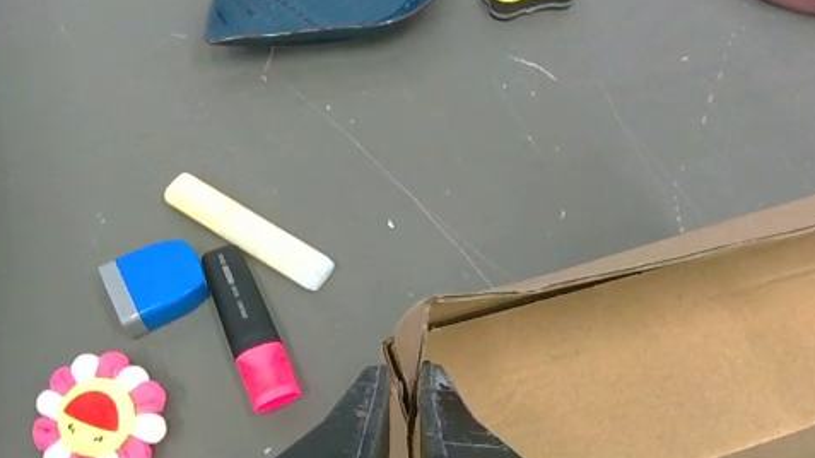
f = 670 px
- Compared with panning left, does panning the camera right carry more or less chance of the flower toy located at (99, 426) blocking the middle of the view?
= less
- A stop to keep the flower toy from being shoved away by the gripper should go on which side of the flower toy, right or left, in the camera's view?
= left
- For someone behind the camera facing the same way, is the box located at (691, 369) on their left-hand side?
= no
